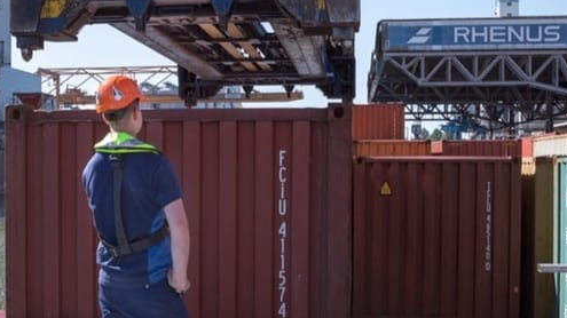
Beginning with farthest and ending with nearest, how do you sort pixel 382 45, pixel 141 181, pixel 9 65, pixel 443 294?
1. pixel 9 65
2. pixel 382 45
3. pixel 443 294
4. pixel 141 181

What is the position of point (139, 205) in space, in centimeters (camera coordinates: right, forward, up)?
(-74, 395, -24)

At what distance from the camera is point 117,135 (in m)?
4.02

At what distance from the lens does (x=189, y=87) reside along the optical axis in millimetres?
10769

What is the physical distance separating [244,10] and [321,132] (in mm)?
1519

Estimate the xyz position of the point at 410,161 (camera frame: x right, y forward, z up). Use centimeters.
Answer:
(127, 808, -2)

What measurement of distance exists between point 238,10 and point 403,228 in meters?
3.49

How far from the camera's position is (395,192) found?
810cm

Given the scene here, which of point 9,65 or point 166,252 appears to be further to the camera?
point 9,65

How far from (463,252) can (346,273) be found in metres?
1.88

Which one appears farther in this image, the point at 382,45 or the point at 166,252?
the point at 382,45

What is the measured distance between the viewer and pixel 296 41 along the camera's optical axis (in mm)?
6938

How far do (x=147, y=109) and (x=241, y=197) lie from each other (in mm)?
1340

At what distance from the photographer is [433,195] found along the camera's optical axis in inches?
319

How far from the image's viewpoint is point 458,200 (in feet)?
26.5

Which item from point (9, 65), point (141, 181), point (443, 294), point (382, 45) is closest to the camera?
point (141, 181)

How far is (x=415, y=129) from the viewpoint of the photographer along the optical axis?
4743cm

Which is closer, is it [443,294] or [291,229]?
[291,229]

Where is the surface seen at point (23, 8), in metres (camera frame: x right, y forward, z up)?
(-1.77, 5.12, 1.03)

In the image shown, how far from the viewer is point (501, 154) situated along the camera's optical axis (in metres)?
13.1

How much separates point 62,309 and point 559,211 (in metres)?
5.19

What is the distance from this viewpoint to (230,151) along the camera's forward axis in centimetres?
669

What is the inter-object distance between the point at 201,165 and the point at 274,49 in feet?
7.34
